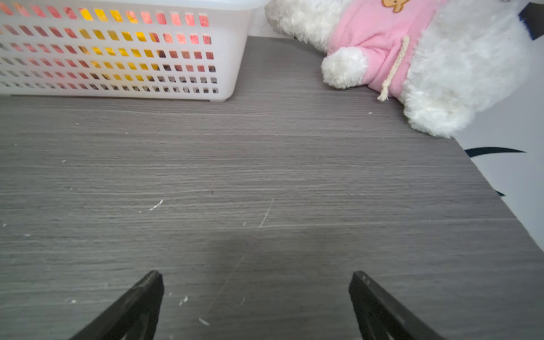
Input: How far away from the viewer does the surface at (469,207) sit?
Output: ~17.2 cm.
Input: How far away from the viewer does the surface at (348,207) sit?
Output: ~16.3 cm.
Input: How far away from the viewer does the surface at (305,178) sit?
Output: ~17.7 cm.
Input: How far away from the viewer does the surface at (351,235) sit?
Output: ~15.0 cm.
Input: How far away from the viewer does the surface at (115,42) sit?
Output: ~16.8 cm.
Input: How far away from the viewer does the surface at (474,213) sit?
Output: ~16.9 cm.
